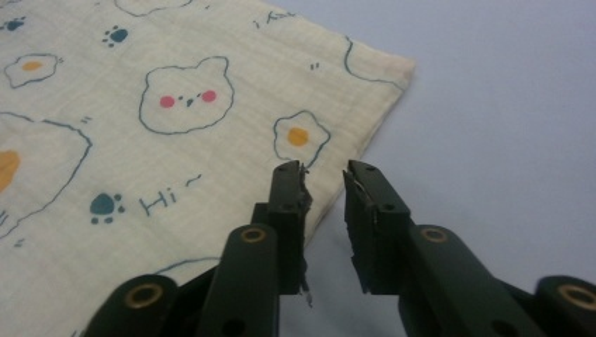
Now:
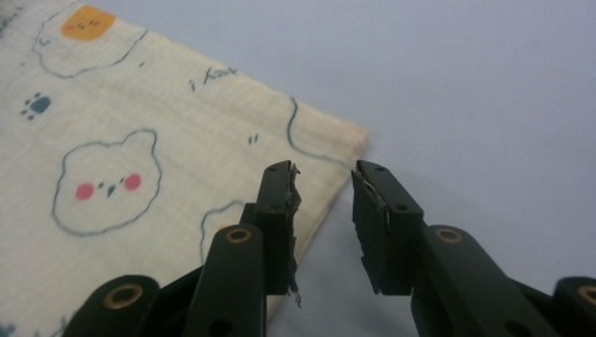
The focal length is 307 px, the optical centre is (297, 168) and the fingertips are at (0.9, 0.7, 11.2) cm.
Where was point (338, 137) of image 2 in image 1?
[390, 65]
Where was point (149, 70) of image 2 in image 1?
[215, 12]
